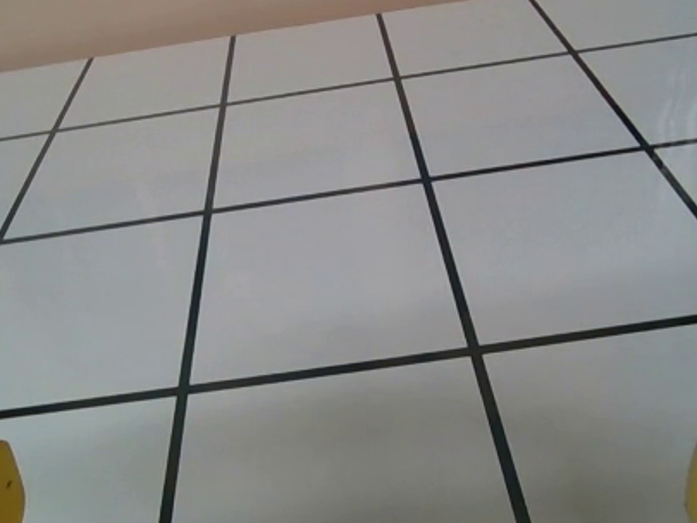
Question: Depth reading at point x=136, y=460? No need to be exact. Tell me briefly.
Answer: Looking through the camera, point x=136, y=460 is about 22 centimetres away.

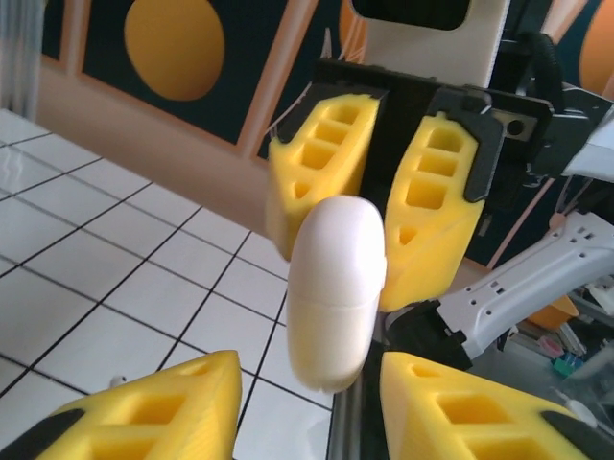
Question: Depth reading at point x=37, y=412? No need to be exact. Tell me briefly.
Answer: Looking through the camera, point x=37, y=412 is about 32 centimetres away.

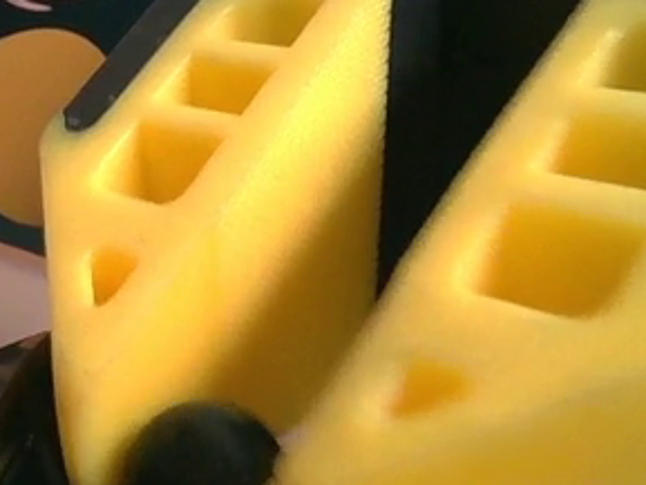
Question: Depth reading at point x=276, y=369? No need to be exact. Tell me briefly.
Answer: Looking through the camera, point x=276, y=369 is about 10 centimetres away.

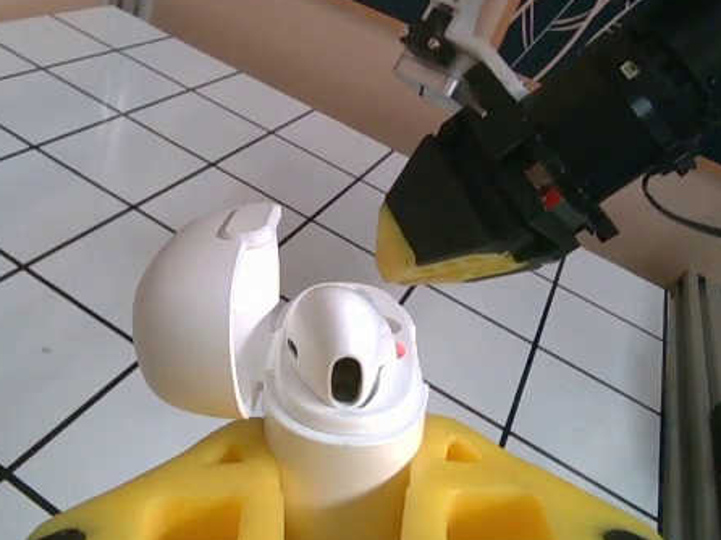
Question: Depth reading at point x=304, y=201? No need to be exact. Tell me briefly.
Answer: Looking through the camera, point x=304, y=201 is about 54 centimetres away.

